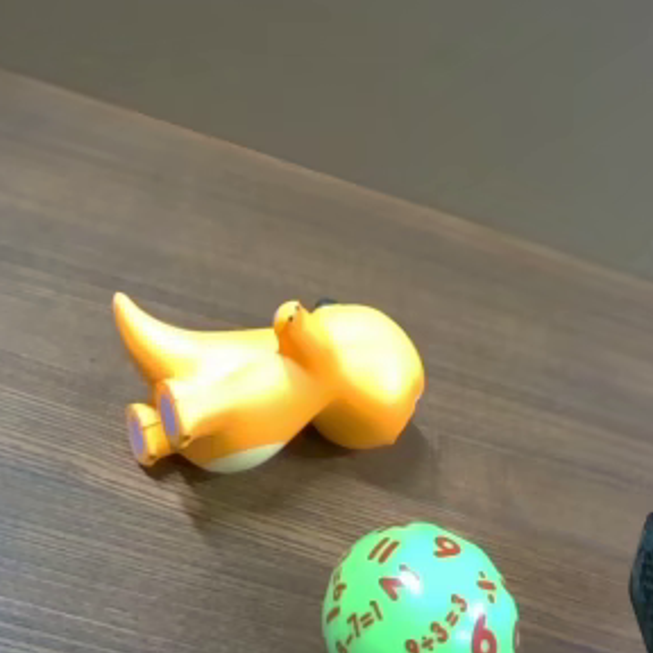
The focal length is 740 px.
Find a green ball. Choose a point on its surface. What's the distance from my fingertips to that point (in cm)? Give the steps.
Where the fingertips would meet: pixel (279, 548), depth ≈ 9.5 cm
Green ball: pixel (422, 635), depth ≈ 22.3 cm
Ahead = object depth - fingertip depth = 22.3 - 9.5 = 12.8 cm
Right of the fingertips ≈ 4.2 cm
Down from the fingertips ≈ 7.2 cm
Distance = sqrt(ahead^2 + right^2 + down^2) = sqrt(12.8^2 + 4.2^2 + 7.2^2) = 15.3 cm
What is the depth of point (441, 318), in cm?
49.3
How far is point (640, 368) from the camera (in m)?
0.512
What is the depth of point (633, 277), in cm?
63.4
